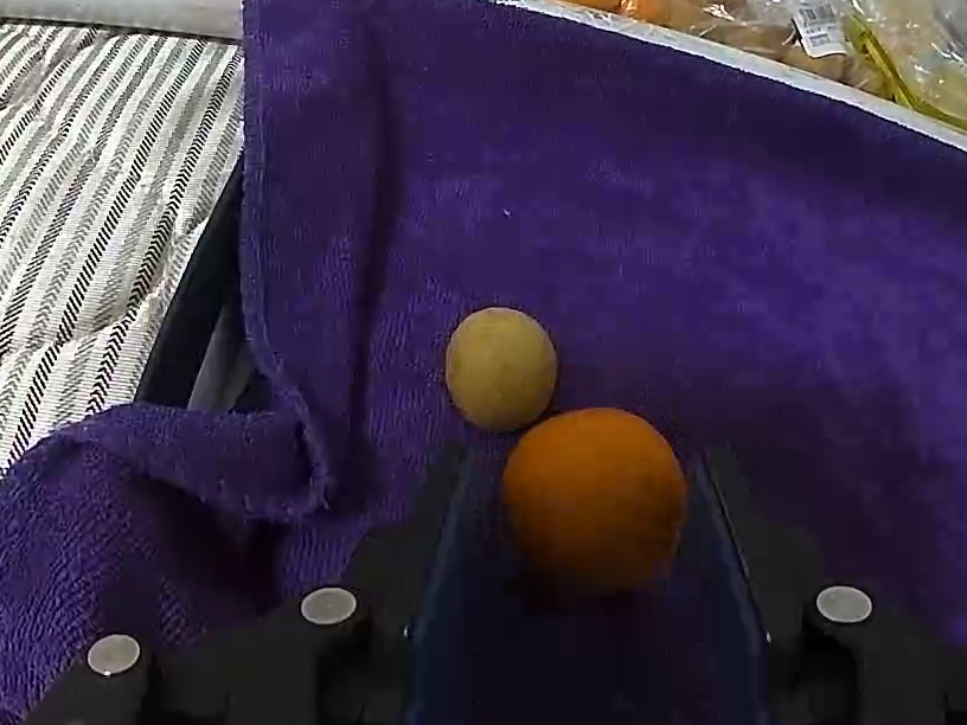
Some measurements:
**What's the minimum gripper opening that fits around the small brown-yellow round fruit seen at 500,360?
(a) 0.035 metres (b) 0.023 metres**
(b)

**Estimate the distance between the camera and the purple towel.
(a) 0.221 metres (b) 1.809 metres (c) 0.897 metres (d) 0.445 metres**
(a)

